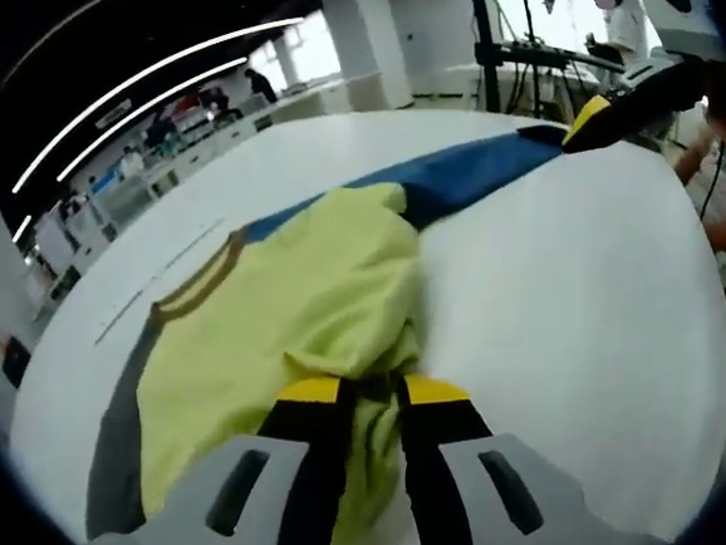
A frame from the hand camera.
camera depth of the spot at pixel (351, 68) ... 130 in
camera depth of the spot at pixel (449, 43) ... 113 in
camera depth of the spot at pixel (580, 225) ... 6 in
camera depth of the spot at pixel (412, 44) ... 127 in
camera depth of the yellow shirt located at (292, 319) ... 5 in
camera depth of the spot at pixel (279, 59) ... 161 in
